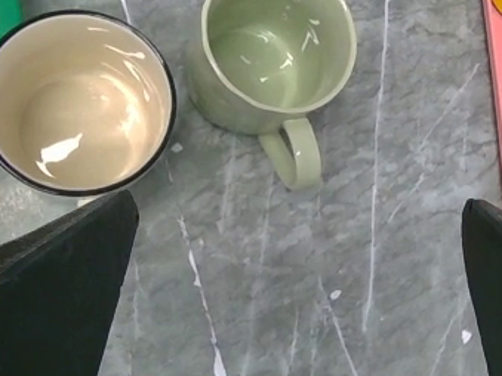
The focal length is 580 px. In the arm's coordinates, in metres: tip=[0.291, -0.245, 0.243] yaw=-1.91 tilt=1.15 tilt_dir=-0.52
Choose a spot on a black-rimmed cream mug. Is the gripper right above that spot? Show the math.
Black-rimmed cream mug: pixel (76, 95)
Where the gripper would land: (169, 247)
Gap right in the picture ≈ -0.062 m
Gap up in the picture ≈ 0.087 m
Picture right, in the arm's axes = (cos(yaw), sin(yaw)) = (cos(-1.91), sin(-1.91)) = (-0.333, -0.943)
Picture up, in the arm's axes = (-sin(yaw), cos(yaw)) = (0.943, -0.333)
Move = gap right × picture right + gap up × picture up = -0.062 × (-0.333, -0.943) + 0.087 × (0.943, -0.333) = (0.103, 0.029) m
Goal = tip + move = (0.291, -0.245) + (0.103, 0.029) = (0.394, -0.216) m
Length of the move = √(0.103² + 0.029²) = 0.107 m
Lined up (within 0.02 m)? 0.107 ≥ 0.02, so no
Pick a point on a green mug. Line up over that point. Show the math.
Green mug: pixel (273, 48)
Where the gripper would land: (169, 247)
Gap right in the picture ≈ 0.061 m
Gap up in the picture ≈ 0.138 m
Picture right, in the arm's axes = (cos(yaw), sin(yaw)) = (cos(-1.91), sin(-1.91)) = (-0.333, -0.943)
Picture up, in the arm's axes = (-sin(yaw), cos(yaw)) = (0.943, -0.333)
Move = gap right × picture right + gap up × picture up = 0.061 × (-0.333, -0.943) + 0.138 × (0.943, -0.333) = (0.110, -0.103) m
Goal = tip + move = (0.291, -0.245) + (0.110, -0.103) = (0.401, -0.348) m
Length of the move = √(0.110² + (-0.103)²) = 0.151 m
Lined up to begin with (within 0.02 m)? 0.151 ≥ 0.02, so no
